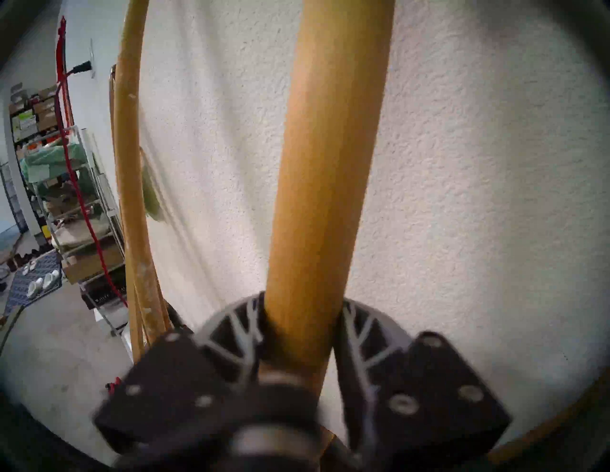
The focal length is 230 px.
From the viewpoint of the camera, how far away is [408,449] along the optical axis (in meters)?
0.038

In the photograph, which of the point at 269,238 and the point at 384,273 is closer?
the point at 384,273

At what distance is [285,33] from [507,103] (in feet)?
0.499

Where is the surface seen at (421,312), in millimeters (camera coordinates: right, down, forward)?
(97, 66, 178)

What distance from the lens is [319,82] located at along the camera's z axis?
0.208 feet

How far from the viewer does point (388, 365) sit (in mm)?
64

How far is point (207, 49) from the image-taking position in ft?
0.675

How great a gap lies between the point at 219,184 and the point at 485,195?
0.895 feet

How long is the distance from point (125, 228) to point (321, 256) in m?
0.240

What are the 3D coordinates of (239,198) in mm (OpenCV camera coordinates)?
(-74, -39, 274)

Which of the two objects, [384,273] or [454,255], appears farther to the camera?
[384,273]

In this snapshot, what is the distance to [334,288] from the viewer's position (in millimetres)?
83

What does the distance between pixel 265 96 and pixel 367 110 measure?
0.154 m

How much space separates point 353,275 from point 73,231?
4.355 feet

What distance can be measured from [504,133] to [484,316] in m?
0.122

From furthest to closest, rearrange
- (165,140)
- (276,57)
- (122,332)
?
(122,332)
(165,140)
(276,57)

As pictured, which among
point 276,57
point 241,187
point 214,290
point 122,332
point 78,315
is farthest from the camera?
point 78,315

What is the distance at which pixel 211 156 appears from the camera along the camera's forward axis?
0.907 feet

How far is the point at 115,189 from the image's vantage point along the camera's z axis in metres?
0.763

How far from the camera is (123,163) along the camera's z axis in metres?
0.203

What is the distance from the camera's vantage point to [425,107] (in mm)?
121

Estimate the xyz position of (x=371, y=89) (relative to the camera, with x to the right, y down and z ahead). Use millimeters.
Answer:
(20, -41, 64)

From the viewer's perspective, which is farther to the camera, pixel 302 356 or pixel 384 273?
pixel 384 273
